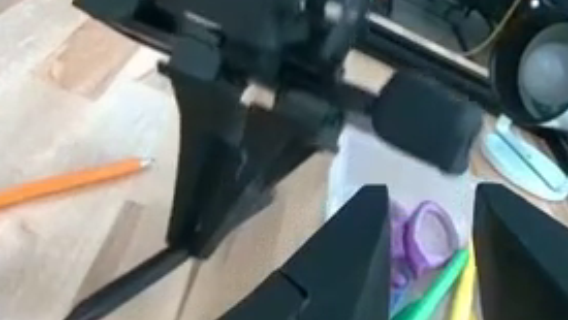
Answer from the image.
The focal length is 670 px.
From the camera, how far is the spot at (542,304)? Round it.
I'd estimate 8 cm.

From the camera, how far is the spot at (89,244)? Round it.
I'd estimate 34 cm.

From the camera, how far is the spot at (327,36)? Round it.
I'd estimate 25 cm.

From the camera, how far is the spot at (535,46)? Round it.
I'd estimate 60 cm.

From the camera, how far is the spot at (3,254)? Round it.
I'd estimate 31 cm.

